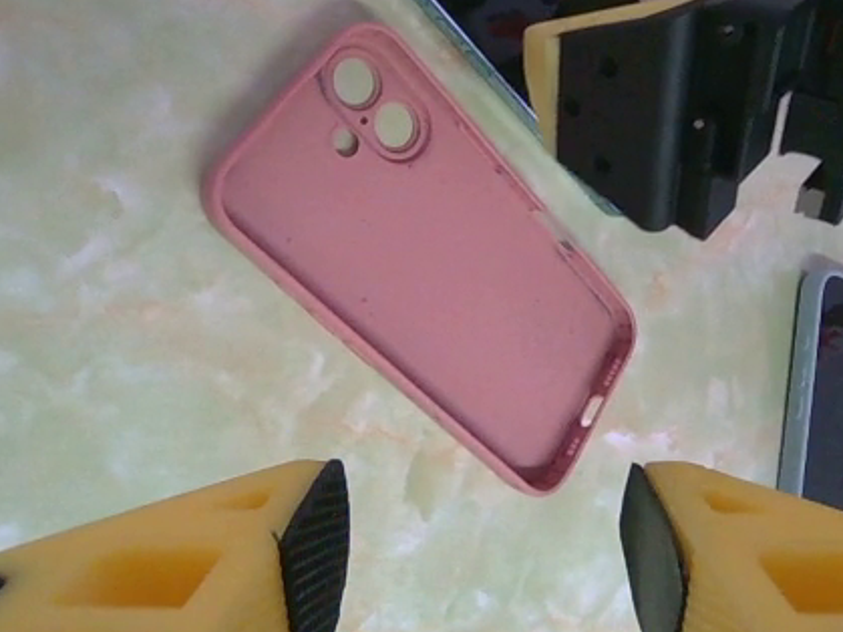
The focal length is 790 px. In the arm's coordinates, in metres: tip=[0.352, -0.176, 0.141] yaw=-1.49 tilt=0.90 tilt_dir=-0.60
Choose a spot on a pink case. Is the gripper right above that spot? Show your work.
Pink case: at (421, 252)
Where the gripper would land: (170, 378)
Offset right in the picture ≈ 0.071 m
Offset up in the picture ≈ 0.035 m
Picture right, in the arm's axes = (cos(yaw), sin(yaw)) = (cos(-1.49), sin(-1.49)) = (0.081, -0.997)
Picture up, in the arm's axes = (-sin(yaw), cos(yaw)) = (0.997, 0.081)
Move = offset right · picture right + offset up · picture up = 0.071 · (0.081, -0.997) + 0.035 · (0.997, 0.081) = (0.041, -0.068) m
Goal = tip + move = (0.352, -0.176) + (0.041, -0.068) = (0.393, -0.244) m
Length of the move = √(0.041² + (-0.068)²) = 0.079 m
Lined up (within 0.02 m)? 0.079 ≥ 0.02, so no
